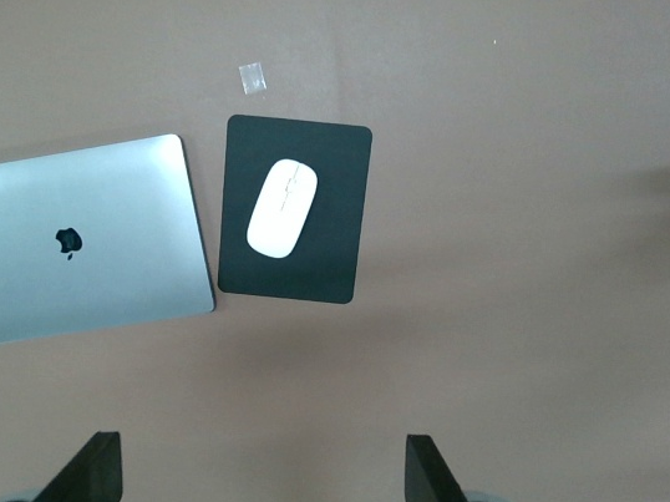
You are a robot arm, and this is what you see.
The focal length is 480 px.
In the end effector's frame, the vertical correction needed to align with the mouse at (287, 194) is 0.106 m up.
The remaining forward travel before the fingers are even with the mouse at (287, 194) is 0.397 m.
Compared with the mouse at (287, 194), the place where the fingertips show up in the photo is lower.
